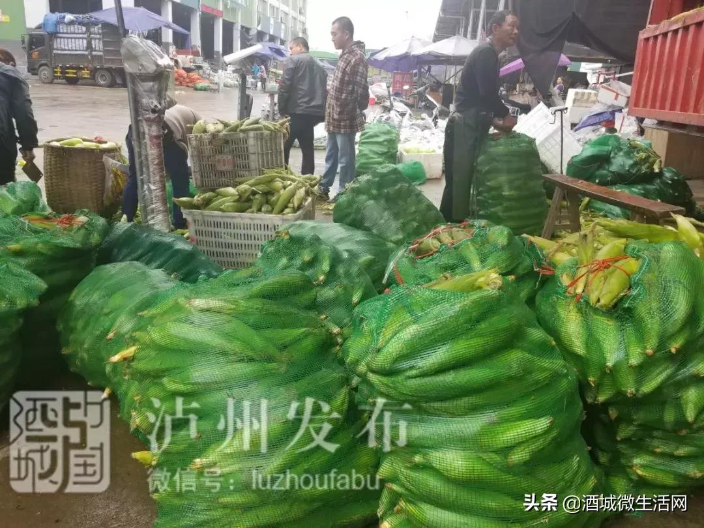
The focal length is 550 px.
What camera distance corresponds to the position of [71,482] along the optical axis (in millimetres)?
2434

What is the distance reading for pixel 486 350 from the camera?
176cm

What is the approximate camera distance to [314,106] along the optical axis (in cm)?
782

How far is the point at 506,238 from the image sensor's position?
2.58m

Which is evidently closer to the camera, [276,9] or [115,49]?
[115,49]

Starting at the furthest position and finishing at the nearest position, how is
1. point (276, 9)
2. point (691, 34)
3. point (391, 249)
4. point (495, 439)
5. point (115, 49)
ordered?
point (276, 9) → point (115, 49) → point (691, 34) → point (391, 249) → point (495, 439)

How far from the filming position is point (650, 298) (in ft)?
6.83

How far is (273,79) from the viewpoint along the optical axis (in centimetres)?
3597

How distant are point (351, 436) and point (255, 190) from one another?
10.1 feet

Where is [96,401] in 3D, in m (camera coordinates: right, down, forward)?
(-1.37, 0.73, 2.93)

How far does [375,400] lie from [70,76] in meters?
30.0

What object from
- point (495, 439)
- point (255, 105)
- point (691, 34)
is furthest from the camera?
point (255, 105)

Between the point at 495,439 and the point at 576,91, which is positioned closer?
the point at 495,439

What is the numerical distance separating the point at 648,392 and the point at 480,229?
108 cm

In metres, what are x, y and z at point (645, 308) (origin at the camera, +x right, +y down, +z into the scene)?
(1.10, 0.17, 2.06)

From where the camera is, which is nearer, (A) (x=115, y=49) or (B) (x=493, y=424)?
(B) (x=493, y=424)

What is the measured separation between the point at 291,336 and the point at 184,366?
15.5 inches

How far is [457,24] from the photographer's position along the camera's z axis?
3481cm

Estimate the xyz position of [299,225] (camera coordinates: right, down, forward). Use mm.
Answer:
(-351, -260, 3658)

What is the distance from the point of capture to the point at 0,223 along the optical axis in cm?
297

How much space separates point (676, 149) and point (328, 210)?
5.02 metres

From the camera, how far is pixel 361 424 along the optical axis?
1996 mm

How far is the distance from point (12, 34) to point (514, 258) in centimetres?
3436
